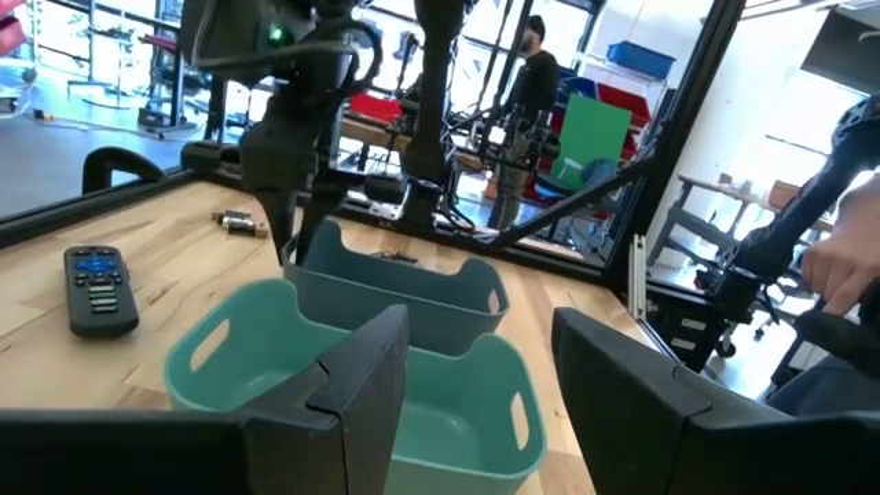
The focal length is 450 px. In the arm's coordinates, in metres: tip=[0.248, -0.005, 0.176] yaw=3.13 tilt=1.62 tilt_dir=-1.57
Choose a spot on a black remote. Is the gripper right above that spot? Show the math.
Black remote: at (101, 290)
Spot straight below the gripper: below the image
Offset right in the image ≈ -0.251 m
Offset up in the image ≈ 0.219 m
Image right, in the arm's axes = (cos(yaw), sin(yaw)) = (cos(3.13), sin(3.13)) = (-1.000, 0.012)
Image up, in the arm's axes = (-sin(yaw), cos(yaw)) = (-0.012, -1.000)
Move = offset right × image right + offset up × image up = -0.251 × (-1.000, 0.012) + 0.219 × (-0.012, -1.000) = (0.248, -0.222) m
Goal = tip + move = (0.248, -0.005) + (0.248, -0.222) = (0.496, -0.227) m
Distance to move = √(0.248² + (-0.222)²) = 0.333 m
Lined up (within 0.02 m)? 0.333 ≥ 0.02, so no
